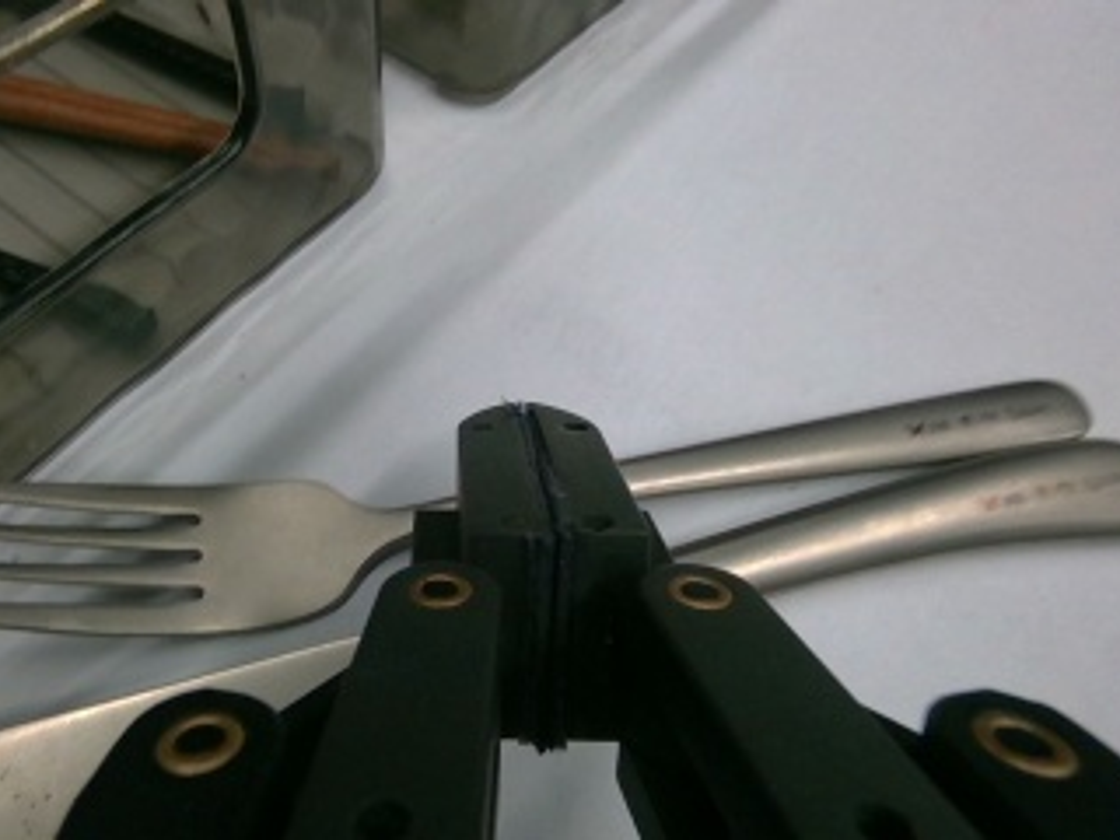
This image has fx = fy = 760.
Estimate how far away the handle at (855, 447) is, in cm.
13.6
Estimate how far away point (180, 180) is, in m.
0.114
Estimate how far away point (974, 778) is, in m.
0.052
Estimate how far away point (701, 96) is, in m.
0.176
